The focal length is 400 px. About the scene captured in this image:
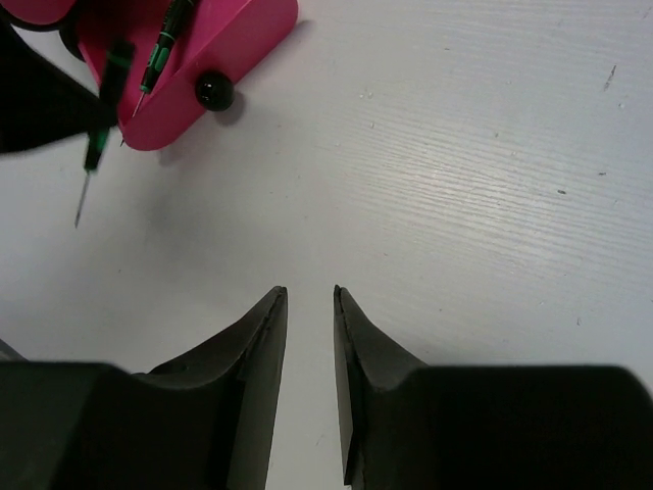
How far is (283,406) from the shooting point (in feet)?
0.950

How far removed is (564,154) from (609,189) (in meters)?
0.030

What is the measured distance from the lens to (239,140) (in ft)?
1.067

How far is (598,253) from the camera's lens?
8.57 inches

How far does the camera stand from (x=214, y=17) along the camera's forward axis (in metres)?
0.336

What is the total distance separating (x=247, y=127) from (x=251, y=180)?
4.5 centimetres

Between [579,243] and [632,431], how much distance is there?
0.226 metres

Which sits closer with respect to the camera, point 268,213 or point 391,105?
point 391,105

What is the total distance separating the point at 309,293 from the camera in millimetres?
288

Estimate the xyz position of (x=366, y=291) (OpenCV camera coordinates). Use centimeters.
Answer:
(2.7, 2.7, 27.1)

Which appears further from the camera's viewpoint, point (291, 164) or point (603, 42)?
point (291, 164)

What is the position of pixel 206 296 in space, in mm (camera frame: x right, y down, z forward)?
(-98, 37, 326)

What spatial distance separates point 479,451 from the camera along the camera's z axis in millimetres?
29

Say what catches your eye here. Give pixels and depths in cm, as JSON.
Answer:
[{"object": "held screwdriver", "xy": [97, 153], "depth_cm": 27.0}, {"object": "open drawer", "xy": [219, 50], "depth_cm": 29.2}]

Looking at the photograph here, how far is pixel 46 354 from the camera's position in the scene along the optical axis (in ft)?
1.331

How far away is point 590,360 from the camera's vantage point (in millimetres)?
215

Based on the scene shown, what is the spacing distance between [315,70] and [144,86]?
0.478 ft

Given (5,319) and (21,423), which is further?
(5,319)
